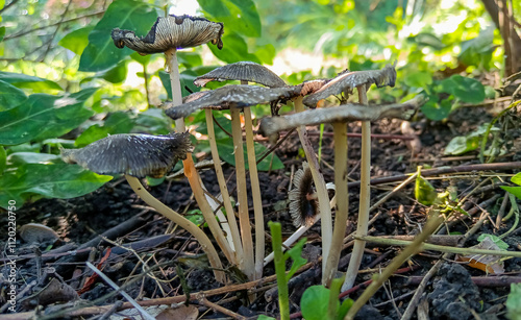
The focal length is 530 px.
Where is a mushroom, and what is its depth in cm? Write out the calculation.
Position in the image: (170, 44)
Endpoints: (166, 17), (230, 261)
Apparent size = √((230 - 166)² + (261 - 17)²) = 252 px
Physical size ≈ 8.4 cm
Distance from the camera = focal length × physical size / apparent size = 530 × 8.4 / 252 = 17.7 cm
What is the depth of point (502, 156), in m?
0.25
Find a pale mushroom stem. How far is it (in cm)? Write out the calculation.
Position in the image: (190, 162)
Endpoints: (165, 53), (231, 262)
Apparent size = √((231 - 165)² + (262 - 53)²) = 219 px
Physical size ≈ 7.6 cm
Distance from the camera = focal length × physical size / apparent size = 530 × 7.6 / 219 = 18.4 cm
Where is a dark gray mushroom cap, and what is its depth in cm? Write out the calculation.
Position in the image: (230, 98)
Endpoints: (166, 111), (294, 89)
Apparent size = √((294 - 166)² + (111 - 89)²) = 130 px
Physical size ≈ 3.9 cm
Distance from the camera = focal length × physical size / apparent size = 530 × 3.9 / 130 = 15.9 cm
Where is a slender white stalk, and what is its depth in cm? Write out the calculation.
Position in the image: (363, 199)
Endpoints: (348, 289), (365, 87)
Apparent size = √((365 - 348)² + (289 - 87)²) = 203 px
Physical size ≈ 6.6 cm
Distance from the camera = focal length × physical size / apparent size = 530 × 6.6 / 203 = 17.2 cm
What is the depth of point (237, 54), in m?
0.25
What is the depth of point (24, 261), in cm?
21.4
